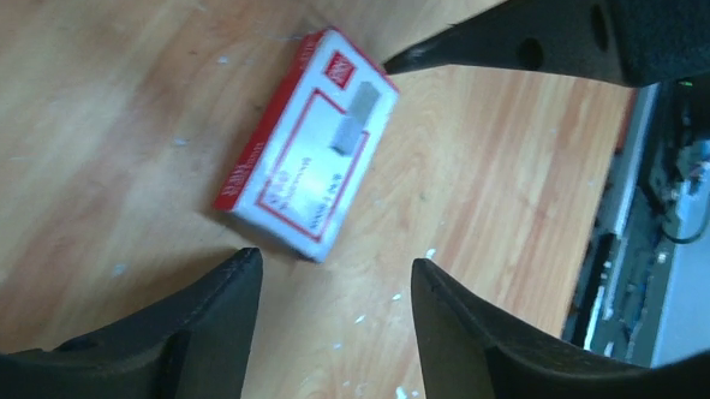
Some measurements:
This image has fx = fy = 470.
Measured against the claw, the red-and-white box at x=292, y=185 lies left.
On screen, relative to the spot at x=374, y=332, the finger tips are higher.
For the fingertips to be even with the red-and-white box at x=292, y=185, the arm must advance 0.6 in.
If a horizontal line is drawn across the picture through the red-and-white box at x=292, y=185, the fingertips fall below it.
